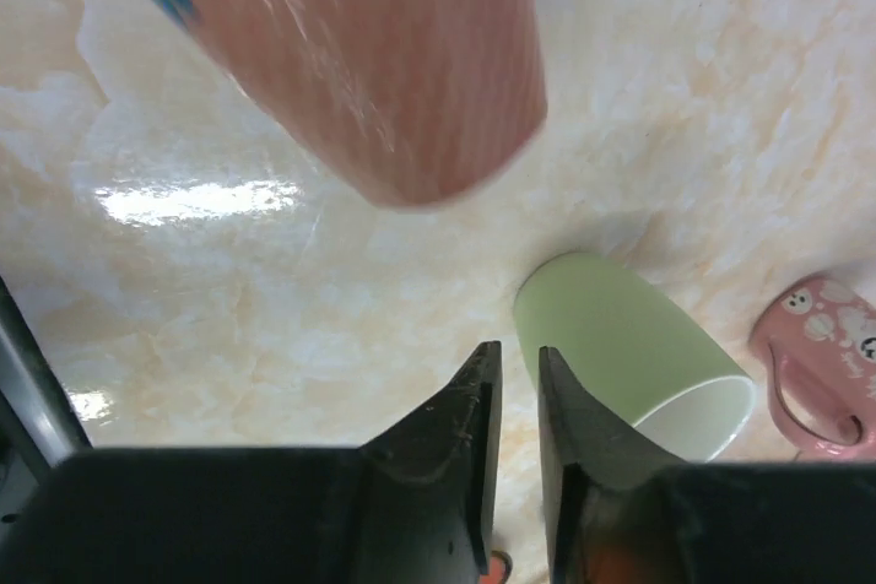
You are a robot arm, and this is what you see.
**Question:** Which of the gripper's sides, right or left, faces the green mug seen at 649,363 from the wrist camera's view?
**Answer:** right

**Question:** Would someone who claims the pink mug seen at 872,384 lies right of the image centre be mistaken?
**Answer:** no

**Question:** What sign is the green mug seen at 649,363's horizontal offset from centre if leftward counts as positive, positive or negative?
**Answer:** negative

